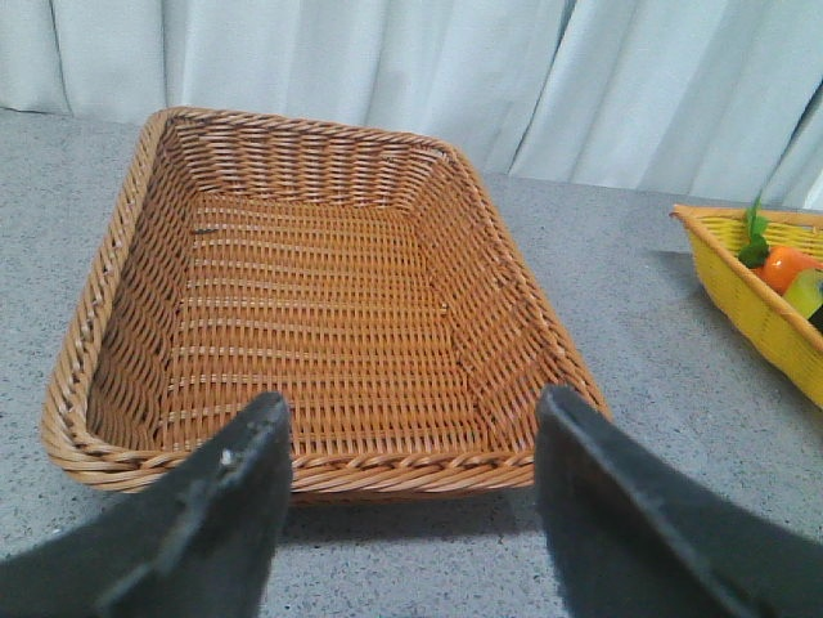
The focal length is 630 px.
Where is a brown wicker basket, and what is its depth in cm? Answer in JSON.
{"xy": [336, 267], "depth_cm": 44.9}
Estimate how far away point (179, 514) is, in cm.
6.9
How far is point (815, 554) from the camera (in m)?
0.063
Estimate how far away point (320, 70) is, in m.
0.574
